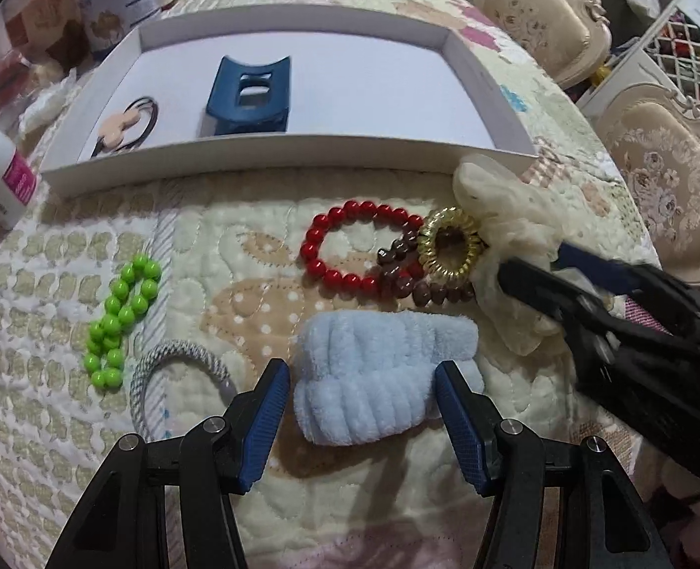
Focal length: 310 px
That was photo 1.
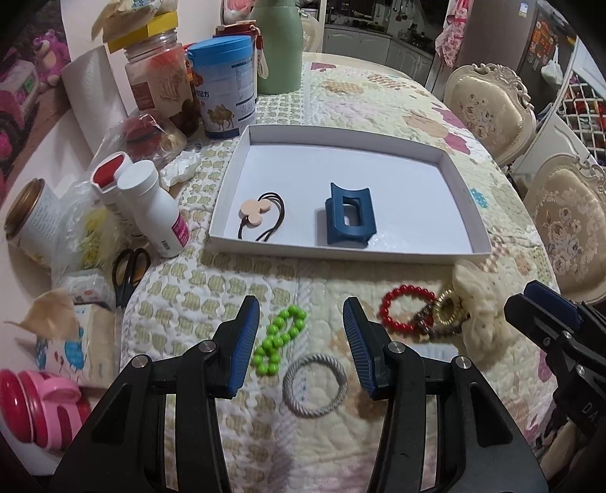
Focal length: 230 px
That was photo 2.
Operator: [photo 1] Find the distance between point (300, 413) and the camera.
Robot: about 9.9 cm
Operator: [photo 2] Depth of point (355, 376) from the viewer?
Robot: about 18.8 cm
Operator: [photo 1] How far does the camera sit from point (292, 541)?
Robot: about 10.5 cm
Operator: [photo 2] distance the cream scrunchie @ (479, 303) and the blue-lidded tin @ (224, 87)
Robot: about 41.9 cm
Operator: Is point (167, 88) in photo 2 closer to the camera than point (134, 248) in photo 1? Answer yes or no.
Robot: no
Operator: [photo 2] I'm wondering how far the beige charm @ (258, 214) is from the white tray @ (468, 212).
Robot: about 29.5 cm
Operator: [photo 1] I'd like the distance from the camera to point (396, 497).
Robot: about 12.1 cm
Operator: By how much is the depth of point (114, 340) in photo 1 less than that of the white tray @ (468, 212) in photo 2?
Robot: 15.8 cm
